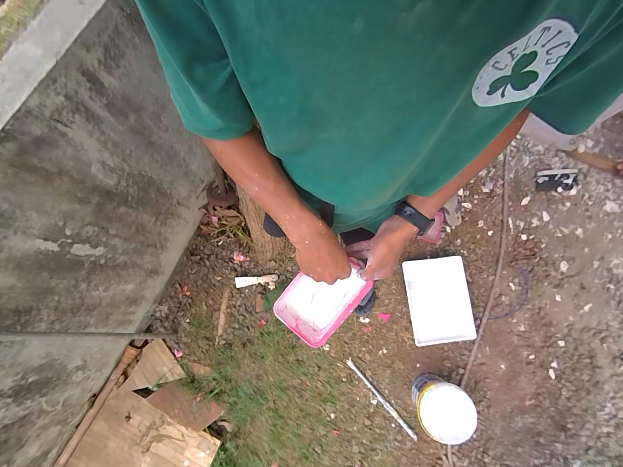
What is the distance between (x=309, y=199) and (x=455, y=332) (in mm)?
1122

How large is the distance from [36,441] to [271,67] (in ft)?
4.866

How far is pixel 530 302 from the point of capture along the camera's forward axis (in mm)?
1274

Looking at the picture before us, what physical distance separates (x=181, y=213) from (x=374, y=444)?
4.318 feet

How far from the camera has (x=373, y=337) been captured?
1242mm

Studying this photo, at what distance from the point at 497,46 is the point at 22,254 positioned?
979 mm

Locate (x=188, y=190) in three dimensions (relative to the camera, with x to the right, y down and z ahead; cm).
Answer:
(-53.8, -18.7, 116.0)

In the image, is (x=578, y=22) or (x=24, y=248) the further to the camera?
(x=24, y=248)

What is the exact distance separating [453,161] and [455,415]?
1.105m

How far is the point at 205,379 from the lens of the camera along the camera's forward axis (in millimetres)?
1196

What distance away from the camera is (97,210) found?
79.0 centimetres

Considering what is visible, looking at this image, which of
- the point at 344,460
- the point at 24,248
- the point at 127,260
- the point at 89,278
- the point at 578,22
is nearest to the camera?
the point at 578,22

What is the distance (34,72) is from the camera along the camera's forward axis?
540 millimetres

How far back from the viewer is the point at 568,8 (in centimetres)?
17.0

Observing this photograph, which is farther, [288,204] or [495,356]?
[495,356]

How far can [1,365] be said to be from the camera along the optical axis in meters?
0.716

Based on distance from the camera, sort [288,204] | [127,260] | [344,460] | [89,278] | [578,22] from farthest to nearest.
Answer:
[344,460] > [127,260] > [89,278] > [288,204] > [578,22]

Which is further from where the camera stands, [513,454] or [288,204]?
[513,454]

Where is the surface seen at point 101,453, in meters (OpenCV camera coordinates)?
(-0.876, 0.917, 1.105)

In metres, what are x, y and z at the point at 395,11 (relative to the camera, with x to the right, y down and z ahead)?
(0.057, -0.152, 0.181)

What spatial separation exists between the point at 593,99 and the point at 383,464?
55.50 inches

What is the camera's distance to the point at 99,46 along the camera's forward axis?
60.4 cm

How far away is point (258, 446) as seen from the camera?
1.143m
